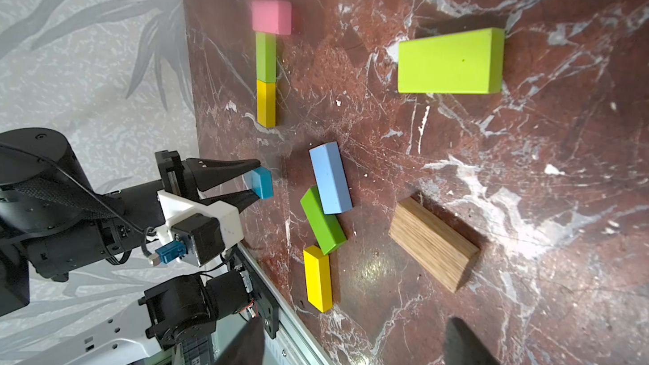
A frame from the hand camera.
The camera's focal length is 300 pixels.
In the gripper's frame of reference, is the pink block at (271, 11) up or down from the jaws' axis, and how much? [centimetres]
Up: 7.4 cm.
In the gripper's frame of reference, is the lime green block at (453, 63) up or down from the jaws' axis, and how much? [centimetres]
Up: 5.7 cm.
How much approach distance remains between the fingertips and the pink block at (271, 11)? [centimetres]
About 26.9 cm.
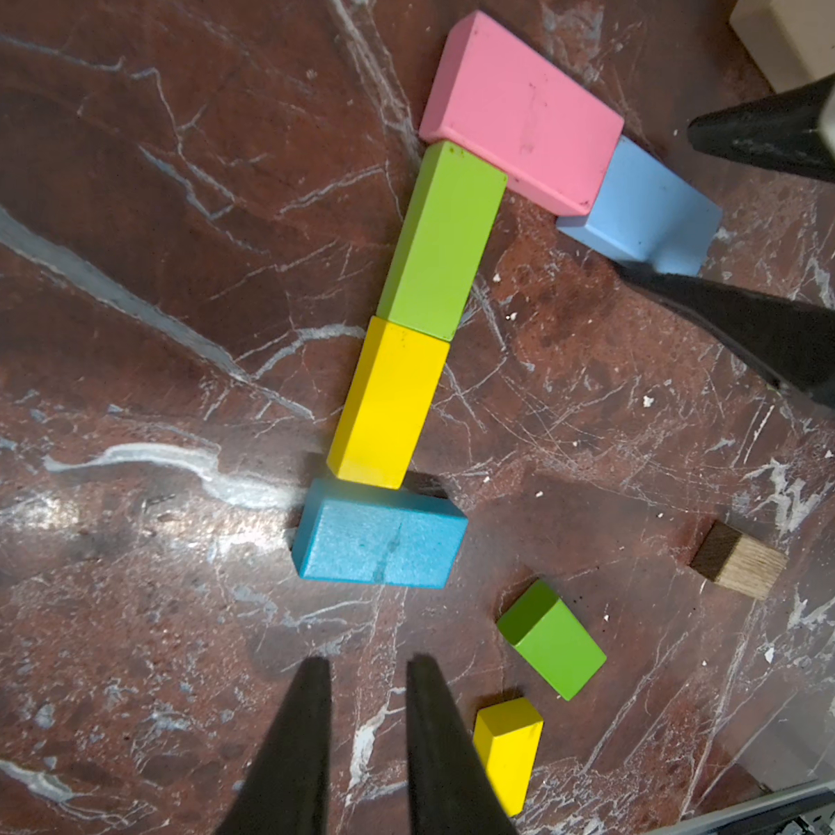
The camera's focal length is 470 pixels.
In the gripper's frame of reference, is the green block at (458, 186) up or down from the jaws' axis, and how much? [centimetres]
Up: 8.2 cm.
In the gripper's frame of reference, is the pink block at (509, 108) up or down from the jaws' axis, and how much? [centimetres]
Up: 10.1 cm.
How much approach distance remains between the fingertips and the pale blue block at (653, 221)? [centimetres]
About 11.4 cm.
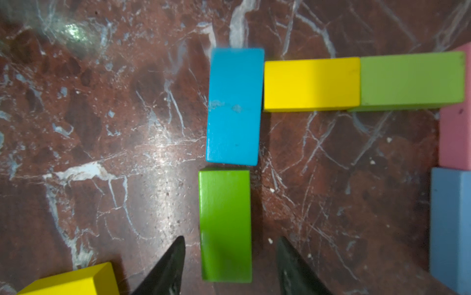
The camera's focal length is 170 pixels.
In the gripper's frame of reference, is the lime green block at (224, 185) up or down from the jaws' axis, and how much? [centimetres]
Up: 2.8 cm.
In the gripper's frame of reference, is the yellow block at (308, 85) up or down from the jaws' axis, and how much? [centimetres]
Up: 7.6 cm.
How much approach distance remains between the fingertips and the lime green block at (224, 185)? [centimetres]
About 1.2 cm.
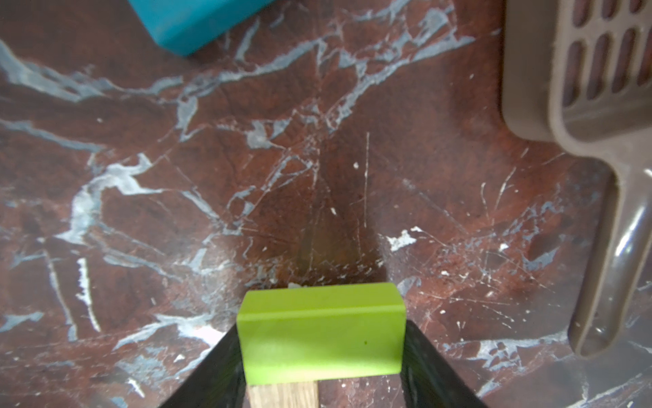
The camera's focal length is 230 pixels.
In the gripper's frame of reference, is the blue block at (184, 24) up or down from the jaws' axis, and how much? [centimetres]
Up: 9.9 cm.
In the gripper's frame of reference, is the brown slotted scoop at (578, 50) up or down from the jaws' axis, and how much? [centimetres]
Up: 9.7 cm.
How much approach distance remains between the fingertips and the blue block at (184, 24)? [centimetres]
About 0.6 cm.
